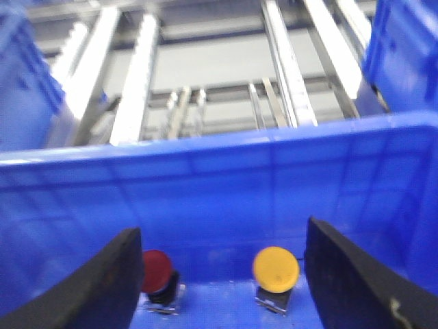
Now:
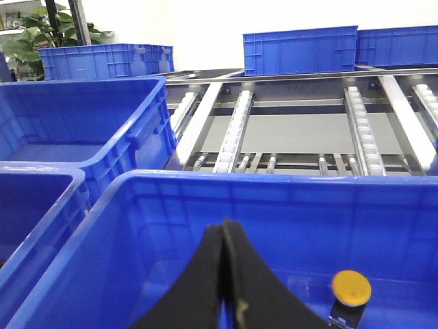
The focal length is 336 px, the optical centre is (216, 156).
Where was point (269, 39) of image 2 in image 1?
out of view
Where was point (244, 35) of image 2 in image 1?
out of view
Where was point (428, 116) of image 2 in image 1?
[350, 29]
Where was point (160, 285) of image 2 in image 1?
hidden
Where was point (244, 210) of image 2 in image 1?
[138, 190]
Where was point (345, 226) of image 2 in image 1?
[265, 191]
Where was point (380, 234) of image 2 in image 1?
[305, 193]
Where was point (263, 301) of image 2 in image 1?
on the gripper
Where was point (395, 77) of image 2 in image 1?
out of view
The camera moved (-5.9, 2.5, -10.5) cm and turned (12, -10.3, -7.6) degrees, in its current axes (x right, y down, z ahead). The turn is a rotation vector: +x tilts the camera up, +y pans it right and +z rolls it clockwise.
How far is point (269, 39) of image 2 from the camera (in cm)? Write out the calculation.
Match in image 1: out of view, so can't triangulate
Depth ≈ 136.8 cm
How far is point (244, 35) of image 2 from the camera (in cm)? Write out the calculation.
Match in image 1: out of view, so can't triangulate
Depth ≈ 138.1 cm
